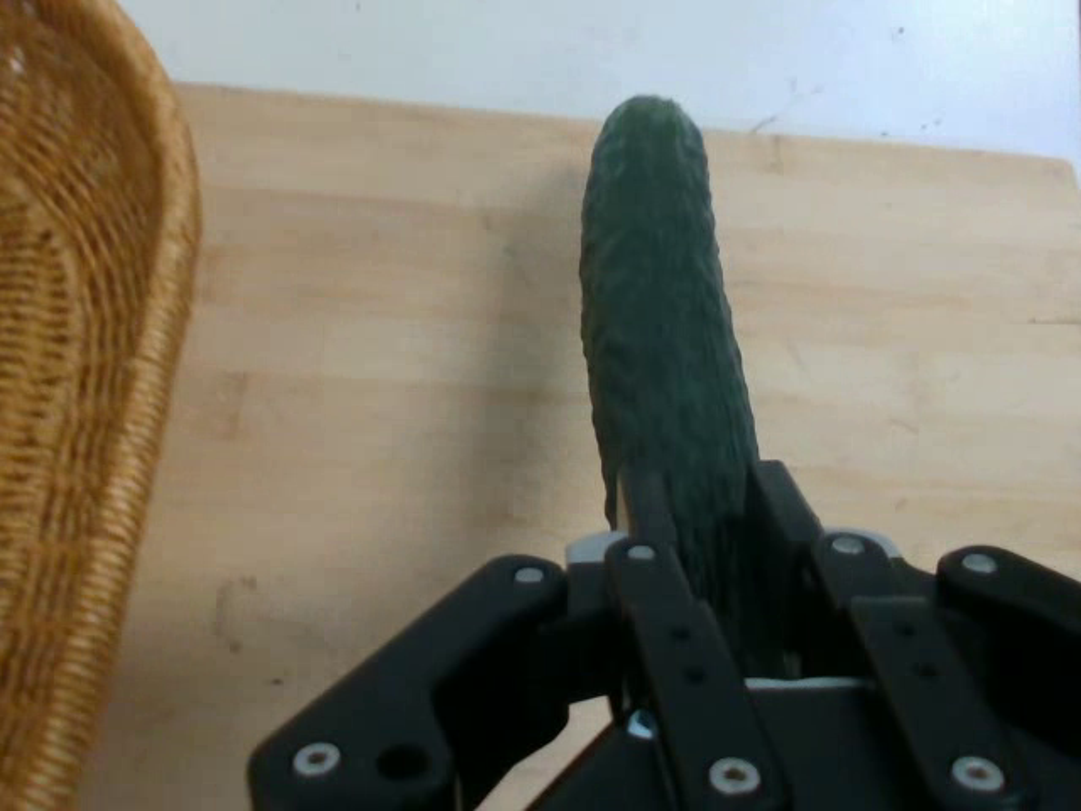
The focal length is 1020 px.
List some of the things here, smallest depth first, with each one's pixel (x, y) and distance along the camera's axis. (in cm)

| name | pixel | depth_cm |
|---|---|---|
| wooden cutting board | [382, 392] | 33.4 |
| brown wicker basket | [100, 203] | 33.6 |

